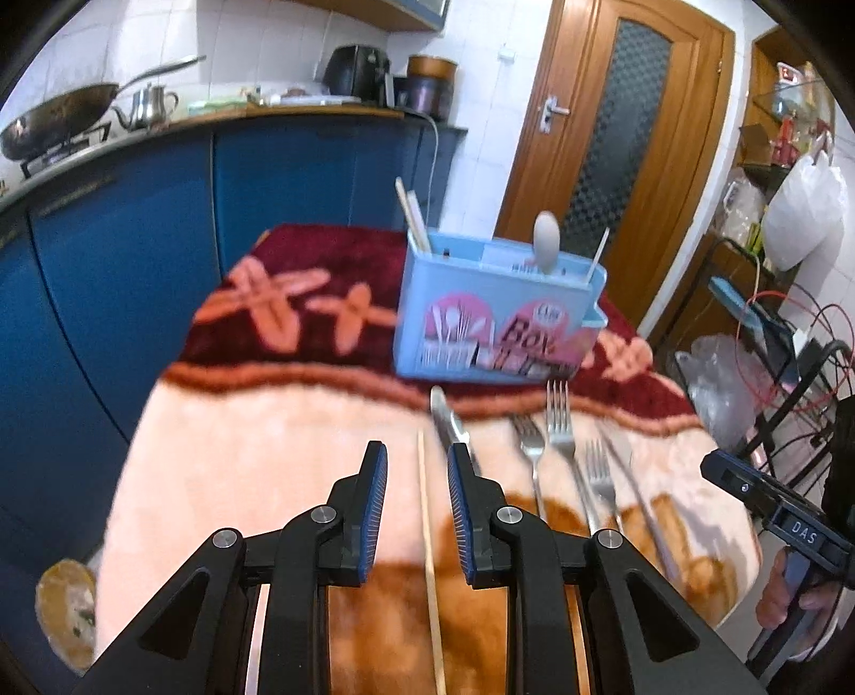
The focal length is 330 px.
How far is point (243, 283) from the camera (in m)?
0.331
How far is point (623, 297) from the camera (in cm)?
135.4
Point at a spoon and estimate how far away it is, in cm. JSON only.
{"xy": [548, 235], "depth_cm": 26.0}
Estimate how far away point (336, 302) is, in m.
0.335
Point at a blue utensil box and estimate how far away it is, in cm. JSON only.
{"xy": [479, 315], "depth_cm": 24.1}
